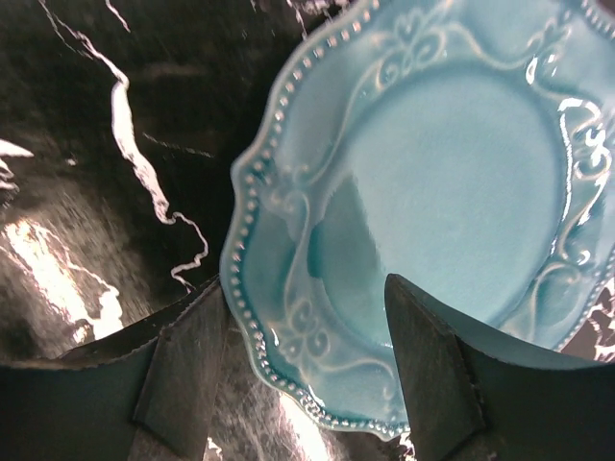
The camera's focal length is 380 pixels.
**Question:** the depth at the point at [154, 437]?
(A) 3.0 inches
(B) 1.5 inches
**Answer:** A

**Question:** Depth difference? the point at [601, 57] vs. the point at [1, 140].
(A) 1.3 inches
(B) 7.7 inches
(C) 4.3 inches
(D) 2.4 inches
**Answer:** A

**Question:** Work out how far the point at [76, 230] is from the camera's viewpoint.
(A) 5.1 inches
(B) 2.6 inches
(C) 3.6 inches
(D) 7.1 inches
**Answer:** A

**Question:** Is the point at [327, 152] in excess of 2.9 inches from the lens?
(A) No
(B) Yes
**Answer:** B

